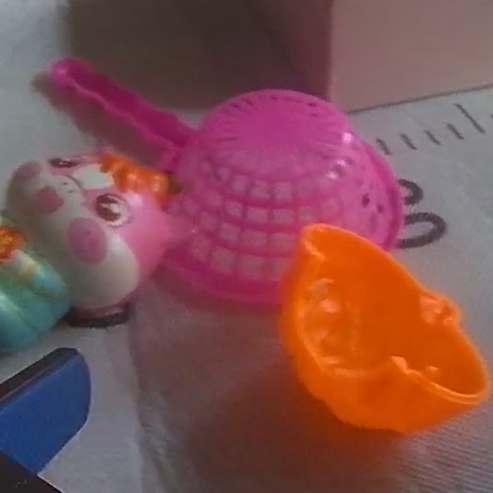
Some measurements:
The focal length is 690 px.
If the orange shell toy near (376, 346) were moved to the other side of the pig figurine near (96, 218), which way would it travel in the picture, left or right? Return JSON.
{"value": "left"}
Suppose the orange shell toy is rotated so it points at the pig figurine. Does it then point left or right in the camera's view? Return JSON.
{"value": "left"}
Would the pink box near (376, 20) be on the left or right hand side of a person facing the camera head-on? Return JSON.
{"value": "left"}
